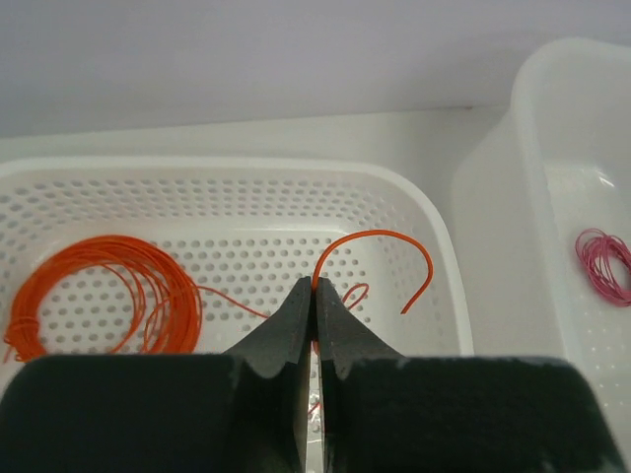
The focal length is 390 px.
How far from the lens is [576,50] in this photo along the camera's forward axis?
297 millimetres

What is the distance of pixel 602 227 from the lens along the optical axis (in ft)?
1.39

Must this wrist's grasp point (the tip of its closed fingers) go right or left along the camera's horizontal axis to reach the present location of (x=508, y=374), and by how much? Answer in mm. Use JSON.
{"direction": "right", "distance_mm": 18}

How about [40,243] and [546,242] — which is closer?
[546,242]

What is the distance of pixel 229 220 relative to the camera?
1.131 feet

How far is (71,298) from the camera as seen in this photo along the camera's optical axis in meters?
0.31

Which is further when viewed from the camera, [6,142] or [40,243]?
[6,142]

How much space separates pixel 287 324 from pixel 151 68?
0.899 feet

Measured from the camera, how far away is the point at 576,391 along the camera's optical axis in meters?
0.03

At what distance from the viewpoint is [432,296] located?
299mm

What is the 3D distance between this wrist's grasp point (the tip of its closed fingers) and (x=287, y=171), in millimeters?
159

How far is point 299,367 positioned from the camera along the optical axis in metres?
0.07

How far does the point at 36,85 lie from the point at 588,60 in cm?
42.7

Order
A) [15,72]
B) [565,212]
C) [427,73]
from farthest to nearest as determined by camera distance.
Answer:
[565,212] → [427,73] → [15,72]

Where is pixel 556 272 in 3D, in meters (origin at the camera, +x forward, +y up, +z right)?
(0.231, -0.018, 0.143)

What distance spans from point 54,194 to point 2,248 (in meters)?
0.05

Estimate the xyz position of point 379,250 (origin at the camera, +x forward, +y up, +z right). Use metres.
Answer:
(0.355, -0.007, 0.056)

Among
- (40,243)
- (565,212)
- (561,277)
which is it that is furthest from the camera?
(565,212)

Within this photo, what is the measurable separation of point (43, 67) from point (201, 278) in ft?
0.63

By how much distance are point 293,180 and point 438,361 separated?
27.6 cm

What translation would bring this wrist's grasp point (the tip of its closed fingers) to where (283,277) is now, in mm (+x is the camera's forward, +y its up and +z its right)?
(195, -14, -29)

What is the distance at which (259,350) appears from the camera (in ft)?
0.26

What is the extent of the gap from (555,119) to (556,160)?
74 millimetres

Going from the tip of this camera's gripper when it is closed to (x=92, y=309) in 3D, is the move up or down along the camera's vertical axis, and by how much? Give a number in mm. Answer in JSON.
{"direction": "down", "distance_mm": 37}

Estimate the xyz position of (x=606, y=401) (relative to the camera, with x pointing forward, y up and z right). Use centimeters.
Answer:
(36.8, -15.3, 27.8)

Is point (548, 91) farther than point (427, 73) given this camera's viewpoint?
No

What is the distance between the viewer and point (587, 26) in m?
0.34
